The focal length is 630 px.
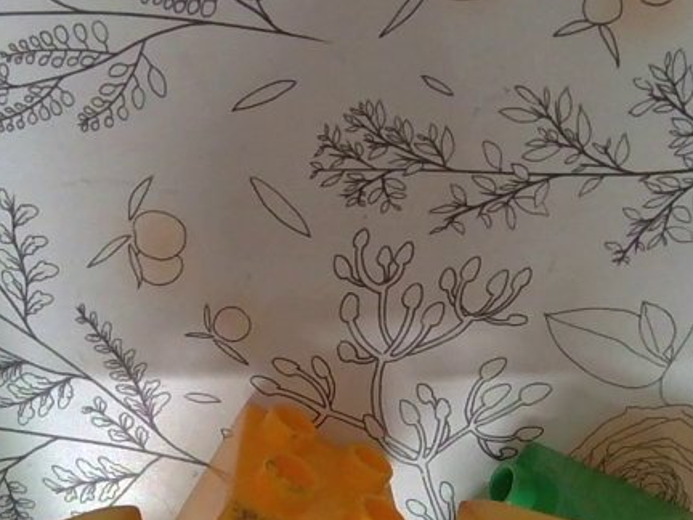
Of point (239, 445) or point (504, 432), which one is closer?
point (239, 445)

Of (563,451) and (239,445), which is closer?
(239,445)

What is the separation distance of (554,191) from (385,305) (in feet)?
0.114

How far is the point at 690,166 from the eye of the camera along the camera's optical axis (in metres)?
0.112

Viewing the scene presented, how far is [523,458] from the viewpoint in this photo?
4.76 inches

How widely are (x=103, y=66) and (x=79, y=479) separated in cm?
7.8

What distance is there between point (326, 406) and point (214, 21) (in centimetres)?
7.0

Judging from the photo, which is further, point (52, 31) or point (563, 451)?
point (563, 451)

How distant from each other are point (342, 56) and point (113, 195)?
0.045 meters

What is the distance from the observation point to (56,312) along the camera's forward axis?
10.9 centimetres

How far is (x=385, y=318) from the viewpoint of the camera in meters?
0.114

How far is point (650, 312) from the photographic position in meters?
0.118

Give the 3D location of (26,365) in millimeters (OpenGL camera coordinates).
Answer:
(-60, -20, -111)

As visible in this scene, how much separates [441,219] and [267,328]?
3.7cm

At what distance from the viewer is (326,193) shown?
4.26 inches

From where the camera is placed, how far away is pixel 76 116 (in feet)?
0.335

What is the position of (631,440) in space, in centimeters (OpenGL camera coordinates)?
(5.5, -3.5, -12.4)

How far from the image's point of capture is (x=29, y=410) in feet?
0.371

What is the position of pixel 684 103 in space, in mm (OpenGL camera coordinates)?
(56, 26, -109)

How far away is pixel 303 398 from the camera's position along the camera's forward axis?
0.117 m
